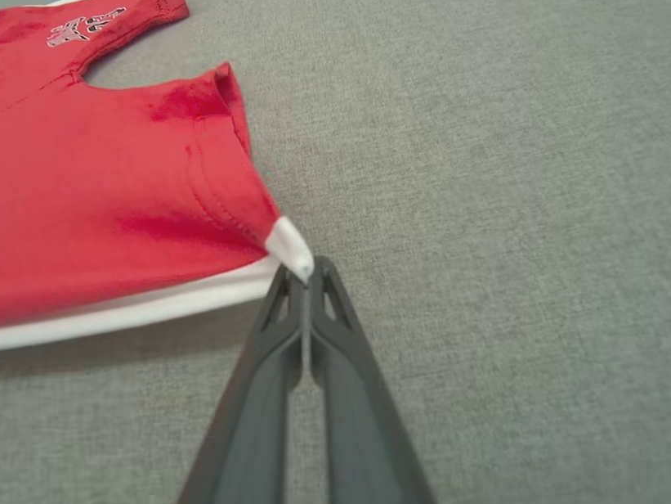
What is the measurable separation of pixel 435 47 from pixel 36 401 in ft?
0.735

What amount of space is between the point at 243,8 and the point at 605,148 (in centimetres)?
22.1

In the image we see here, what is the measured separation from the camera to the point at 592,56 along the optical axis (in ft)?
0.602

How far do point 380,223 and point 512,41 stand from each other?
0.122 metres

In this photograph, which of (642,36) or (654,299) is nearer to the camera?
(654,299)

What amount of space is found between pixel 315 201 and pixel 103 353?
0.093m

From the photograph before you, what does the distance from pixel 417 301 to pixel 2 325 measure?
148mm

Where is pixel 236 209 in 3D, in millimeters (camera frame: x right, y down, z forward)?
(-34, -15, 135)

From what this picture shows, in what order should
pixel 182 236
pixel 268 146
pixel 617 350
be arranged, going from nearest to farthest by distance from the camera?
pixel 617 350 → pixel 182 236 → pixel 268 146

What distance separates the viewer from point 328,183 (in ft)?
0.517

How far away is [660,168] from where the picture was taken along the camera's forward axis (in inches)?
5.84

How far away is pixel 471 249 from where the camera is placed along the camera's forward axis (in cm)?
13.9

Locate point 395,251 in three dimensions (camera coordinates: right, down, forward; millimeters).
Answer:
(20, 0, 141)

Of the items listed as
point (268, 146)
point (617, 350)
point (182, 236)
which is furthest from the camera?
point (268, 146)

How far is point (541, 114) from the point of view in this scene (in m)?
0.166

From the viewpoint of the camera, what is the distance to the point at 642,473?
106mm

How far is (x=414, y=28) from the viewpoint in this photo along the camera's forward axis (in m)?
0.210

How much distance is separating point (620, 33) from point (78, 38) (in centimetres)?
29.9

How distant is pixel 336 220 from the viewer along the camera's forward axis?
0.489 ft

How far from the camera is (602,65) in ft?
0.587

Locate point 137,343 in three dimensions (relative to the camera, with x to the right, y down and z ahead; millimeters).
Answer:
(-68, 32, 133)

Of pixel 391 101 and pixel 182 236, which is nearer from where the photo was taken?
pixel 182 236

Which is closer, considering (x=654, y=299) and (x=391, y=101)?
(x=654, y=299)
